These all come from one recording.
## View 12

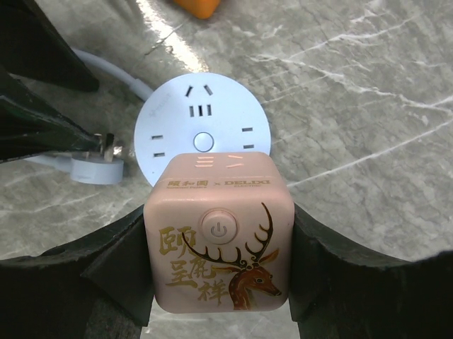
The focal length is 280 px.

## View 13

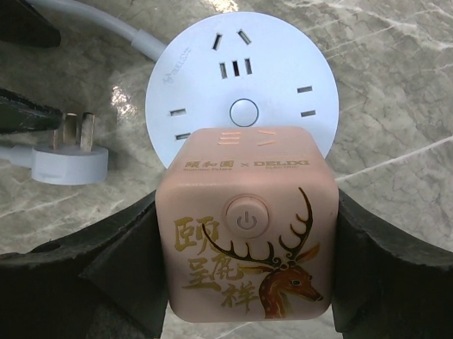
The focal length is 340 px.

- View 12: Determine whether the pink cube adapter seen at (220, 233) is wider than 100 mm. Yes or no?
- No.
